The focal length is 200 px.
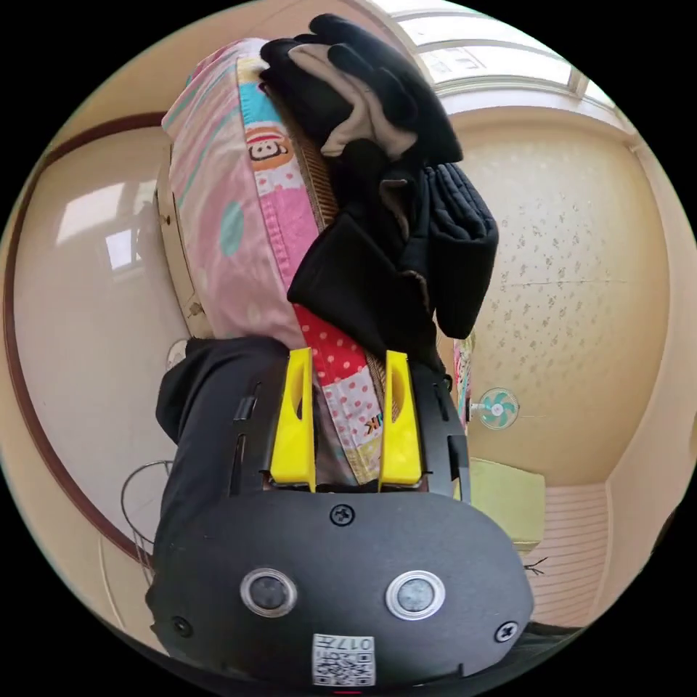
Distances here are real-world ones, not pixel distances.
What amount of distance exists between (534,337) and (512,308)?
40.1cm

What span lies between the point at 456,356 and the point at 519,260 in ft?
4.134

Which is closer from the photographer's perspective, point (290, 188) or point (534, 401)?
point (290, 188)

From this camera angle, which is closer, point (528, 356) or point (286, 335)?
point (286, 335)

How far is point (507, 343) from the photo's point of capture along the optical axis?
185.4cm

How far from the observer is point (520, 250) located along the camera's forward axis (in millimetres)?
1429

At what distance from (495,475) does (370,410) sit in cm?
323.5

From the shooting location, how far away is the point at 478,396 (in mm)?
2256

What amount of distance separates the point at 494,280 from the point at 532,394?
1.418 metres

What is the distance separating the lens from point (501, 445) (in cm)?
230.6

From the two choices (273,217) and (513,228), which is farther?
(513,228)

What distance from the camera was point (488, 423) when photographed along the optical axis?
1902 millimetres

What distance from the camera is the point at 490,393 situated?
1936 mm

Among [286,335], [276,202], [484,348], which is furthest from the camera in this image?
[484,348]

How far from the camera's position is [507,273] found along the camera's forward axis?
1.600 meters

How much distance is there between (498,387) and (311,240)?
2402 mm

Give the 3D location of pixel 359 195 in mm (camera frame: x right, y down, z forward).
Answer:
(11, -262, 279)

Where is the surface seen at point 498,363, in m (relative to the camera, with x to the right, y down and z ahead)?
(1.651, 0.099, 1.984)

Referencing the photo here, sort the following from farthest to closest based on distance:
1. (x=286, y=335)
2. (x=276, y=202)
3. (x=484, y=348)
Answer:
(x=484, y=348) > (x=286, y=335) > (x=276, y=202)

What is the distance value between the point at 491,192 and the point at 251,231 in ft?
7.521

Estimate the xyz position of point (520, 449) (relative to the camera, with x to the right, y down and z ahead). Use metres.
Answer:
(2.403, 1.357, 2.150)

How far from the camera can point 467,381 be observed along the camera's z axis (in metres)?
1.980

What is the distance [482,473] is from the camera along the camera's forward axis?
2378mm
